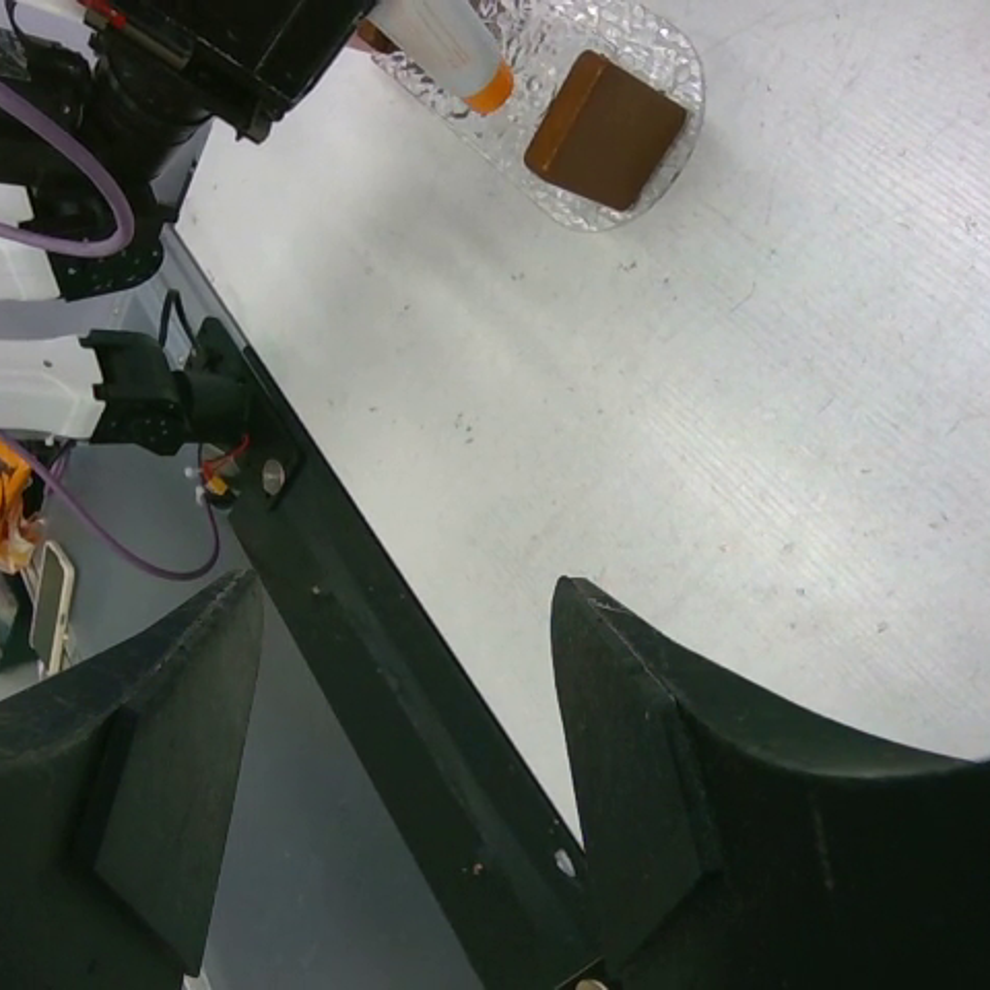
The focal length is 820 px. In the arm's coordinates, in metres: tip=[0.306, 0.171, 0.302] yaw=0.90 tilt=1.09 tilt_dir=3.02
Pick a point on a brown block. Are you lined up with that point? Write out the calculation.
Brown block: at (603, 128)
Going straight down, the gripper lands at: (881, 531)
Gap right in the picture ~ -0.109 m
Gap up in the picture ~ 0.195 m
Picture right, in the arm's axes = (cos(yaw), sin(yaw)) = (cos(0.90), sin(0.90)) = (0.622, 0.783)
Picture up, in the arm's axes = (-sin(yaw), cos(yaw)) = (-0.783, 0.622)
Move = gap right * picture right + gap up * picture up = -0.109 * (0.622, 0.783) + 0.195 * (-0.783, 0.622) = (-0.220, 0.036) m
New position = tip + move = (0.306, 0.171) + (-0.220, 0.036) = (0.086, 0.207) m
Distance to move = sqrt((-0.220)**2 + 0.036**2) = 0.223 m
Lined up (within 0.02 m)? 0.223 >= 0.02, so no
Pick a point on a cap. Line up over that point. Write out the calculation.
Cap: at (491, 93)
Going straight down, the gripper lands at: (881, 531)
Gap right in the picture ~ -0.145 m
Gap up in the picture ~ 0.210 m
Picture right, in the arm's axes = (cos(yaw), sin(yaw)) = (cos(0.90), sin(0.90)) = (0.622, 0.783)
Picture up, in the arm's axes = (-sin(yaw), cos(yaw)) = (-0.783, 0.622)
Move = gap right * picture right + gap up * picture up = -0.145 * (0.622, 0.783) + 0.210 * (-0.783, 0.622) = (-0.255, 0.017) m
New position = tip + move = (0.306, 0.171) + (-0.255, 0.017) = (0.051, 0.188) m
Distance to move = sqrt((-0.255)**2 + 0.017**2) = 0.256 m
Already lined up (within 0.02 m)? 0.256 >= 0.02, so no
